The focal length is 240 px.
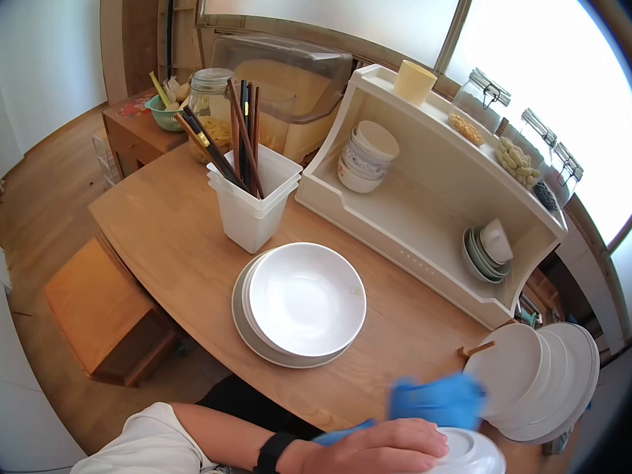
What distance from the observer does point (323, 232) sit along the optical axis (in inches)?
18.81

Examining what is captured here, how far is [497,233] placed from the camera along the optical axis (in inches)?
16.42

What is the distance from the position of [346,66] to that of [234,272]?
1.678ft

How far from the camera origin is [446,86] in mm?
450

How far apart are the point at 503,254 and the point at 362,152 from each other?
15.35 inches

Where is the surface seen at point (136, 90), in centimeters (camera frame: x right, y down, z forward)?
(-111.4, -95.6, 102.8)

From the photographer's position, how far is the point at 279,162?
34.3 cm

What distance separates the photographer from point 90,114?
153.0cm

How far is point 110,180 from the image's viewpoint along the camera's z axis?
1.069 metres

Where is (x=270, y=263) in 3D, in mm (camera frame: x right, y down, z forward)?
(-55, 32, 292)

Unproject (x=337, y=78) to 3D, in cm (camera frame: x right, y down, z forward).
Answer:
(5.9, -35.9, 47.1)

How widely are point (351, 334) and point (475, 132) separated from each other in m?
0.452

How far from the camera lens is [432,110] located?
411 mm

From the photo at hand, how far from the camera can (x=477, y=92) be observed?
0.306m

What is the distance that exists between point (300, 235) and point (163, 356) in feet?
2.553

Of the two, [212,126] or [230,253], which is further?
[212,126]

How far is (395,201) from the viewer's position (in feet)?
1.932

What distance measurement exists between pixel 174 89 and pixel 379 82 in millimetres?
711

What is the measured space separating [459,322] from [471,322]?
0.126 feet
